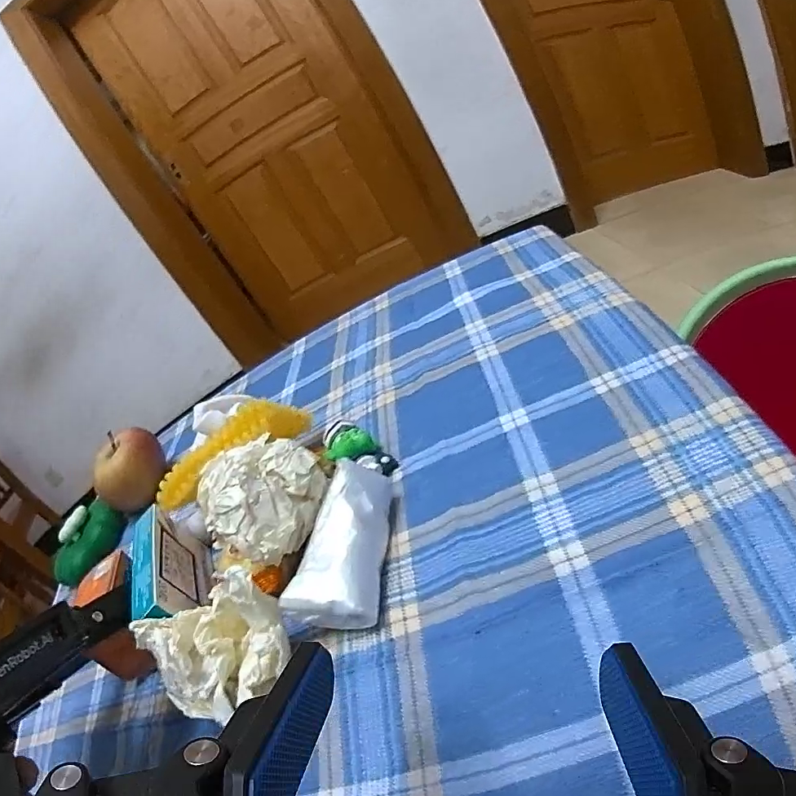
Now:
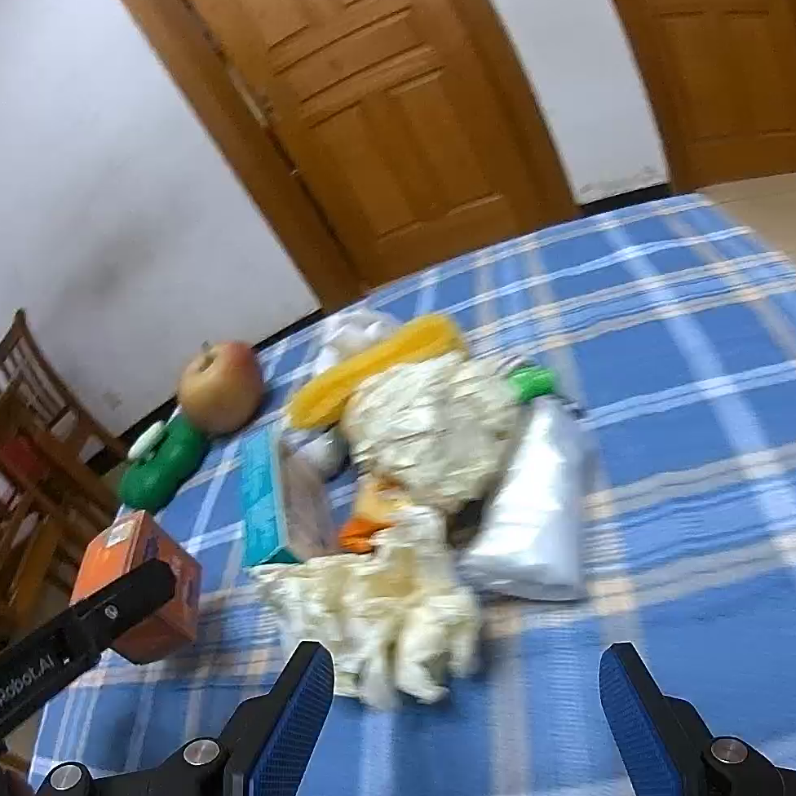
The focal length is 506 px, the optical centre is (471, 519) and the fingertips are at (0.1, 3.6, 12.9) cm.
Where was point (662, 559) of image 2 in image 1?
[446, 585]
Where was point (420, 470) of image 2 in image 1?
[241, 536]
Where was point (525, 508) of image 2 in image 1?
[323, 556]
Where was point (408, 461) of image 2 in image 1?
[233, 529]
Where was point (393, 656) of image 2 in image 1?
[236, 684]
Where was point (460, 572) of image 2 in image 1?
[280, 613]
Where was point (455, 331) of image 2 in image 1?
[283, 409]
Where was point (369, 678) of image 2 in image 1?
[215, 702]
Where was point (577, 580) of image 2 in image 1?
[372, 610]
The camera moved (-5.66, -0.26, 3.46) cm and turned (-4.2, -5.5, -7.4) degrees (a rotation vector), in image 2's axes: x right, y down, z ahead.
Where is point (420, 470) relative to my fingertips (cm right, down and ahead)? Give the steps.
In image 1: (241, 536)
Lens distortion: too large to triangulate
Depth by eye ≈ 16.1 cm
Right of the camera = (x − centre x) × depth ÷ focal length = (420 − 471) × 16.1 ÷ 506 = -1.6 cm
Down from the camera = (y − centre y) × depth ÷ focal length = (470 − 519) × 16.1 ÷ 506 = -1.6 cm
From the fingertips = (right, down, depth) − fingertips = (-1.6, -1.6, 16.1) − (0.1, 3.6, 12.9) = (-1.7, -5.2, 3.2) cm
Would the fingertips close on that exact spot? no
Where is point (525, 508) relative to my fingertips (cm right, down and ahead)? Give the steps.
In image 1: (323, 556)
Lens distortion: small
With the camera's turn undone = (323, 556) rotated by (4.2, 5.5, 7.4) degrees = (373, 503)
Parallax in x = 373 − 525 = -152 px
Pixels from centre = 373 − 471 = -98 px
Depth = (focal length × move right − pixels from centre × move ahead) ÷ parallax = (506 × (-5.66) − (-98) × 3.46) ÷ (-152) = (-2863.96 − (-339.08)) ÷ (-152) = -2524.88 ÷ (-152) = 16.6 cm
Right of the camera = (x − centre x) × depth ÷ focal length = (525 − 471) × 16.6 ÷ 506 = 1.8 cm
Down from the camera = (y − centre y) × depth ÷ focal length = (508 − 519) × 16.6 ÷ 506 = -0.4 cm
From the fingertips = (right, down, depth) − fingertips = (1.8, -0.4, 16.6) − (0.1, 3.6, 12.9) = (1.7, -4.0, 3.7) cm
Would the fingertips close on that exact spot? no
